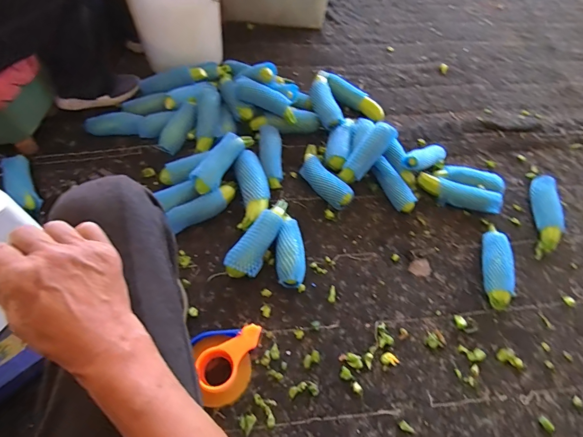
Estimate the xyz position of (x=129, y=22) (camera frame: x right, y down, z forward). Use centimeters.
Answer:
(-56.4, -68.5, 126.8)

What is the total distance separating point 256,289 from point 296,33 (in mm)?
1154

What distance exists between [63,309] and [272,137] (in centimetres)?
88.8

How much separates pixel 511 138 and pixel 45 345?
4.518 feet

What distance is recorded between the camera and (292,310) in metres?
0.890

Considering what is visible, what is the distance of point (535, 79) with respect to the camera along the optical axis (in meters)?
1.417

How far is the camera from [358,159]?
104.2cm

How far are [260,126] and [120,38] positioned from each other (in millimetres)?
651

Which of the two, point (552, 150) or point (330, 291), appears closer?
point (330, 291)

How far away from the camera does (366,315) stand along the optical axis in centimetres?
89.0

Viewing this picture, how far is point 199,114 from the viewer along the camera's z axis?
1143 mm

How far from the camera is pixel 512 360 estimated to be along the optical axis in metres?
0.841

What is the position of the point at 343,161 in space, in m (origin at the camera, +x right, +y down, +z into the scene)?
(0.152, -0.168, 1.058)

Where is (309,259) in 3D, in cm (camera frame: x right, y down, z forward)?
(4.8, 10.8, 95.1)

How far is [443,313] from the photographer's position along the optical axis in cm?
90.0

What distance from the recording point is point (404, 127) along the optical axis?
1.207m

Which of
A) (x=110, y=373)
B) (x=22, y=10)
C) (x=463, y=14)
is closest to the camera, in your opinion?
(x=110, y=373)

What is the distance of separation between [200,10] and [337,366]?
1117 mm

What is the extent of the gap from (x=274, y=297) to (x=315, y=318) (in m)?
0.114

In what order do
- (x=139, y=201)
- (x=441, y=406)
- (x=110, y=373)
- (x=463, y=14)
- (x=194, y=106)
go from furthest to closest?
1. (x=463, y=14)
2. (x=194, y=106)
3. (x=441, y=406)
4. (x=139, y=201)
5. (x=110, y=373)

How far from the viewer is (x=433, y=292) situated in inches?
36.68

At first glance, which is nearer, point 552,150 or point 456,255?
point 456,255

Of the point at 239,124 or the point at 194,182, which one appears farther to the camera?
the point at 239,124
